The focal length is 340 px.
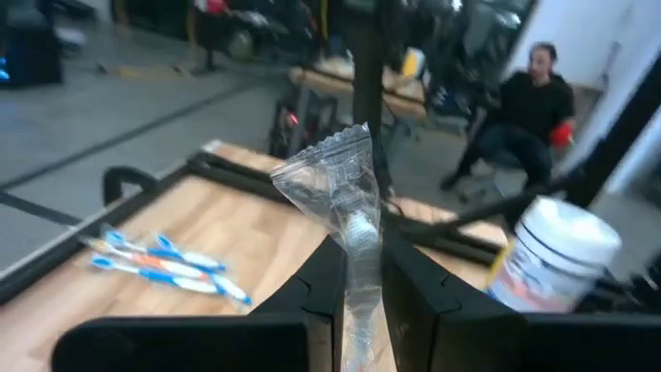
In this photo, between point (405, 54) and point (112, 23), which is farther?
point (112, 23)

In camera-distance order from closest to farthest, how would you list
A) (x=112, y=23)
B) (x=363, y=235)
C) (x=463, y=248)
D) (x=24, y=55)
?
(x=363, y=235) → (x=463, y=248) → (x=24, y=55) → (x=112, y=23)

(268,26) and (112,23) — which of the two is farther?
(112,23)

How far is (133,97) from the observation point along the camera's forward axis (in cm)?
316.2

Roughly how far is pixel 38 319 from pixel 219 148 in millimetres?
529

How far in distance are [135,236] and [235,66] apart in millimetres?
5028

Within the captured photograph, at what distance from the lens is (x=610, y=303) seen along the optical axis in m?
0.638

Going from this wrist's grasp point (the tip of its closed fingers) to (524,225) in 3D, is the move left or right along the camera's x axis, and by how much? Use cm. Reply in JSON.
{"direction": "right", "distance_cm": 26.0}

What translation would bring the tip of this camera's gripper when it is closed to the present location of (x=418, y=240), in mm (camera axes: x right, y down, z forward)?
(163, 84, 563)

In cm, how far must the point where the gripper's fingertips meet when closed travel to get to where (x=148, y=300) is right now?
42.1

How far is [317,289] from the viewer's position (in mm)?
68

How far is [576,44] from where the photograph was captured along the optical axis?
13.065ft

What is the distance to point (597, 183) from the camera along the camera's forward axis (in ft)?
1.790

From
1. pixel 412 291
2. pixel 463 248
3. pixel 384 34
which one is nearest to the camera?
pixel 412 291

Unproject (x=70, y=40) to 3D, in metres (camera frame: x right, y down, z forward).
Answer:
(-2.923, -1.655, 3.693)

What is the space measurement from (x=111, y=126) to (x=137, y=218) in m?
2.538

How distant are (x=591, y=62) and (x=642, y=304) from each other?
4.542 meters

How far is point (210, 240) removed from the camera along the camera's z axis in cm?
55.1

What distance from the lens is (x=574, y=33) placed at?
3.946m

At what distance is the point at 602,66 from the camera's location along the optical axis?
3955 millimetres

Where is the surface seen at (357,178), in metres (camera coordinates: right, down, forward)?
(0.008, -0.003, 0.108)

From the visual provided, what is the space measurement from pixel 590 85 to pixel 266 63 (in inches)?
168.41

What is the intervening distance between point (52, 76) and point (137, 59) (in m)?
1.324

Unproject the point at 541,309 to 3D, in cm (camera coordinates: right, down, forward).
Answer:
(28.3, 16.3, 44.8)

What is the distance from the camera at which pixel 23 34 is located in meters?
2.621

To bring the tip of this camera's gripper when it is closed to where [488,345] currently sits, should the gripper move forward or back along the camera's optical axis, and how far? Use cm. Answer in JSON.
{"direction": "back", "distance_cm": 6.6}

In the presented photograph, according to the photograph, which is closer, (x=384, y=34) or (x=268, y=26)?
(x=384, y=34)
